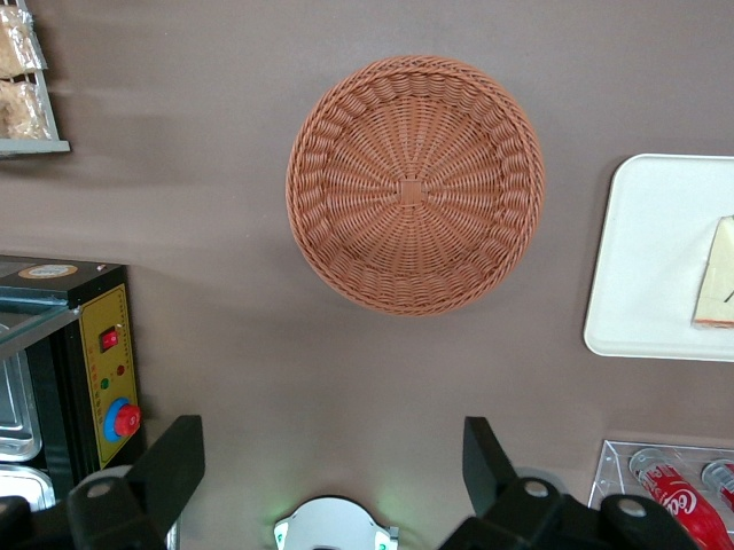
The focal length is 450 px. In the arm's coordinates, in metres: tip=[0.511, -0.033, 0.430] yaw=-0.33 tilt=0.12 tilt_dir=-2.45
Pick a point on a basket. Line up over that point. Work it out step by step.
Basket: pixel (416, 178)
Going straight down, the gripper lands at: (379, 234)
Offset right in the image ≈ 0.046 m
Offset up in the image ≈ 0.070 m
Image right, in the arm's axes = (cos(yaw), sin(yaw)) = (cos(-0.33), sin(-0.33)) = (0.946, -0.324)
Image up, in the arm's axes = (-sin(yaw), cos(yaw)) = (0.324, 0.946)
Move = offset right × image right + offset up × image up = 0.046 × (0.946, -0.324) + 0.070 × (0.324, 0.946) = (0.066, 0.051) m
Goal = tip + move = (0.511, -0.033) + (0.066, 0.051) = (0.577, 0.018) m
Distance to move = √(0.066² + 0.051²) = 0.083 m
Lined up before moving (within 0.02 m)? 0.083 ≥ 0.02, so no
